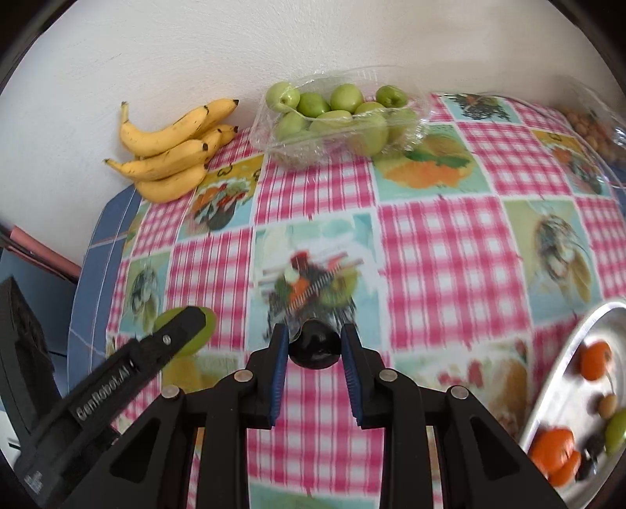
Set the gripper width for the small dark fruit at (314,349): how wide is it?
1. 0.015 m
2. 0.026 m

2

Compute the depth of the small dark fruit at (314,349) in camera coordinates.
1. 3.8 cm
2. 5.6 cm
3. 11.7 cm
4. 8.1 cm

3

